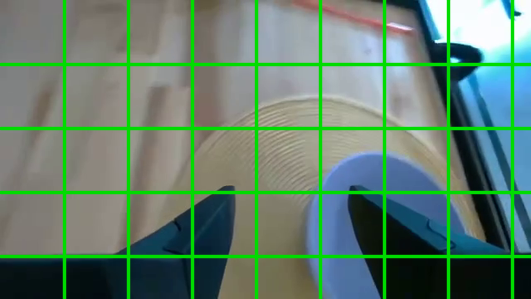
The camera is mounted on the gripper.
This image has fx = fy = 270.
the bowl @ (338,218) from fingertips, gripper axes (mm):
56 to the right, 96 down, 123 forward
